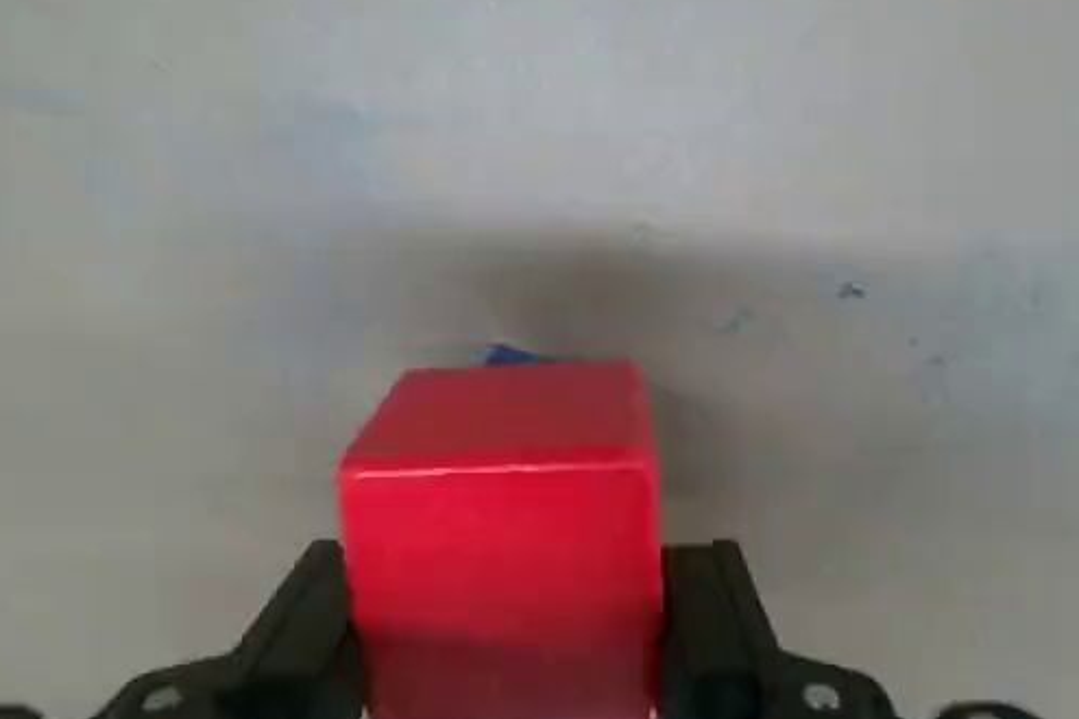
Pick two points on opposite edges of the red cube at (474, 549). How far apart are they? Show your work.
Actual size ≈ 4.3 cm
Endpoints: (348, 555), (659, 542)
Size in pixels = √((659 - 348)² + (555 - 542)²) = 311 px
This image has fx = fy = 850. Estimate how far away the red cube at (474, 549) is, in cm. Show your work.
Depth = focal length × actual size / size in pixels = 850 × 4.3 / 311 = 11.8 cm
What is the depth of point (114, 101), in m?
0.232
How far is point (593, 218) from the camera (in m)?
0.236
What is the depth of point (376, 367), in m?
0.243
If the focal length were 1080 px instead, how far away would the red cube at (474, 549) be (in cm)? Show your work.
Depth = focal length × actual size / size in pixels = 1080 × 4.3 / 311 = 14.9 cm
